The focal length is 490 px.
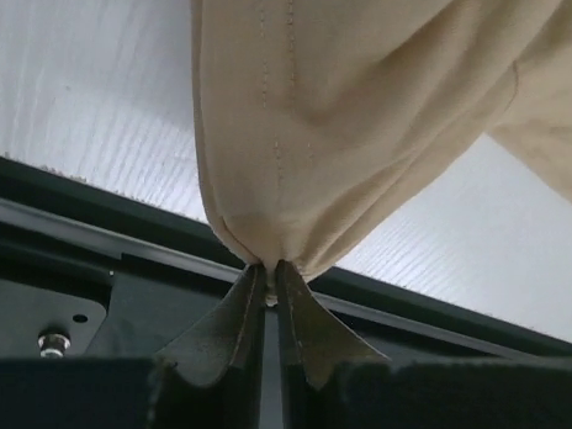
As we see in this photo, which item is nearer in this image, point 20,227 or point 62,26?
point 62,26

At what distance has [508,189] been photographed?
195 mm

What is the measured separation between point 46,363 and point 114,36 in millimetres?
122

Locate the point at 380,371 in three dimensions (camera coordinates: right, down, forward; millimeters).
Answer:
(6, 11, 33)

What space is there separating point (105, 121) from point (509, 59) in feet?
0.422

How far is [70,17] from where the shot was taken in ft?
0.427

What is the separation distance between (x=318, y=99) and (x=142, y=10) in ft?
0.185

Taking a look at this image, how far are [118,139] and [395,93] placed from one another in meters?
0.090

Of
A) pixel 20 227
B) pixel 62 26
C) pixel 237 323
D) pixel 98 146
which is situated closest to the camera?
pixel 237 323

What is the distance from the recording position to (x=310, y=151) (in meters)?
0.151

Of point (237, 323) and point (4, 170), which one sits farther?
point (4, 170)

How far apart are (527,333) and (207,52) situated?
9.68 inches

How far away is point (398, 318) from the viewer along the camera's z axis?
0.825 feet

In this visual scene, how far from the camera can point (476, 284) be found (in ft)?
0.784

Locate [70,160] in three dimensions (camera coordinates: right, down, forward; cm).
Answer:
(-7.4, -1.8, 16.3)

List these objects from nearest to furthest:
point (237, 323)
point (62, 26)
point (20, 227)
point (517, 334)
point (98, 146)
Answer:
point (237, 323) → point (62, 26) → point (98, 146) → point (20, 227) → point (517, 334)

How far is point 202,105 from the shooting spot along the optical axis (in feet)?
0.468

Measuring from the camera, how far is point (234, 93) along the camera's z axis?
0.143 m

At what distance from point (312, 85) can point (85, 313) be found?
0.140 m

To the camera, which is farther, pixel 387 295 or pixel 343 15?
pixel 387 295

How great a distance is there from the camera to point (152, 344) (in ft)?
0.785

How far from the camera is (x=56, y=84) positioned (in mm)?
143

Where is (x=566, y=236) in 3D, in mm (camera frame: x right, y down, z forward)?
(127, 10, 219)
